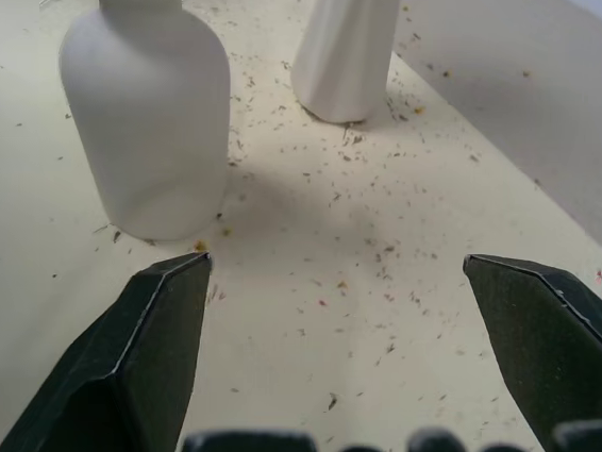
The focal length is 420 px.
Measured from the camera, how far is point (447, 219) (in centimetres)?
28.7

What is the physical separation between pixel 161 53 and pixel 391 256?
170 millimetres

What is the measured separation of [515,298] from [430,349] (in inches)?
6.11

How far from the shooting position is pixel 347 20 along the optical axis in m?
0.270

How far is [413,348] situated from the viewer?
224mm

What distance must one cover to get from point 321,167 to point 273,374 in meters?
0.147

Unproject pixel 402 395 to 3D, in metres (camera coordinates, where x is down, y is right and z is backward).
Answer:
(0.085, 0.051, -0.209)

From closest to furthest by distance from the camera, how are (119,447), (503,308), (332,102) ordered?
(119,447)
(503,308)
(332,102)

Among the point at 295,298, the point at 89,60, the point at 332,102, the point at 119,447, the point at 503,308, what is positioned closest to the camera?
the point at 119,447

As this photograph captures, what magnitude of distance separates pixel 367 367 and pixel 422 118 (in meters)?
0.229

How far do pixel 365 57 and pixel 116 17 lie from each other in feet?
0.601

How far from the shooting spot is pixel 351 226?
26.7 centimetres

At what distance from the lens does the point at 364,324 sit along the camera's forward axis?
0.228 metres

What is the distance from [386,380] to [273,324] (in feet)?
0.210

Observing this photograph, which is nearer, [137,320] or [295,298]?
[137,320]

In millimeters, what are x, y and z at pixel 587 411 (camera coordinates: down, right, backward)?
(29, 45, -64)

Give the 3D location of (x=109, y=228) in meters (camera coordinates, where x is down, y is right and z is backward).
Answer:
(0.001, -0.108, -0.235)

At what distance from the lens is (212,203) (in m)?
0.244

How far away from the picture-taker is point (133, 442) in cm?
6.3

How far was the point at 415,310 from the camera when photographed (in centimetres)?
23.9

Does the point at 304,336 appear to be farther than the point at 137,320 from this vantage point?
Yes

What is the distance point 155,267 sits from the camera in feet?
0.280
